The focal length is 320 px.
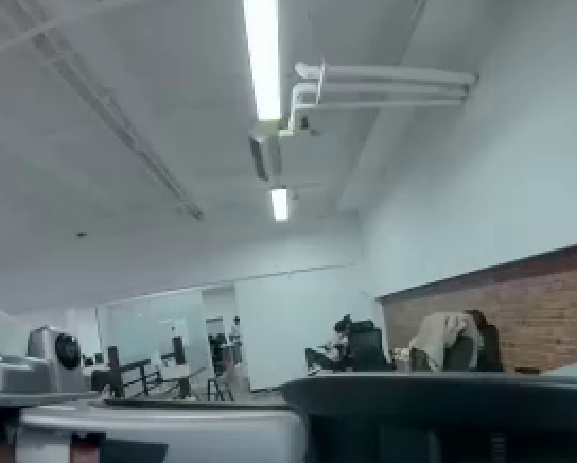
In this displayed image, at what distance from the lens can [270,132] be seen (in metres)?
2.953

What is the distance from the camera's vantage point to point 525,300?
1.988 metres

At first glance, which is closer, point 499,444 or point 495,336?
point 499,444

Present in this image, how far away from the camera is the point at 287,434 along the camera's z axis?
10.5 centimetres

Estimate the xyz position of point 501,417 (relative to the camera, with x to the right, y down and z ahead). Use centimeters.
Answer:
(9.3, 7.7, 10.5)

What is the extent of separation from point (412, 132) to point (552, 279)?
2.264 m

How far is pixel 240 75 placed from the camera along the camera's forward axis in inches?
119.30

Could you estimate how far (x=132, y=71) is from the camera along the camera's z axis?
8.958 ft

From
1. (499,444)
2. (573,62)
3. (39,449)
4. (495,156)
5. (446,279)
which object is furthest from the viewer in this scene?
(446,279)

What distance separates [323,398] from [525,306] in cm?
253.6

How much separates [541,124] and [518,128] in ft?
0.700

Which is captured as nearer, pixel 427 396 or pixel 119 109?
pixel 427 396

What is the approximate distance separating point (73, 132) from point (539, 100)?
419.1cm

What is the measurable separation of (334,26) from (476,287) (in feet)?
8.244

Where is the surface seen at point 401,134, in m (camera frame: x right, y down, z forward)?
(1.290, -1.172, 3.709)

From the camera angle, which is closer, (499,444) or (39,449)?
(39,449)

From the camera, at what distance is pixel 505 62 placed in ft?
6.148

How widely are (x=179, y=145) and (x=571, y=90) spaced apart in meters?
3.793

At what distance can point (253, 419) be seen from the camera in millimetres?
105

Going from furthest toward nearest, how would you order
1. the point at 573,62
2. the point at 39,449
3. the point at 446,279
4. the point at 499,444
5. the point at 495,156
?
1. the point at 446,279
2. the point at 495,156
3. the point at 573,62
4. the point at 499,444
5. the point at 39,449

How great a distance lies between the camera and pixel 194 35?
98.72 inches

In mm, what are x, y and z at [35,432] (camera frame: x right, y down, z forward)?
(-92, 62, 83)

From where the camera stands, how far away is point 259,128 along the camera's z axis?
292.5 centimetres
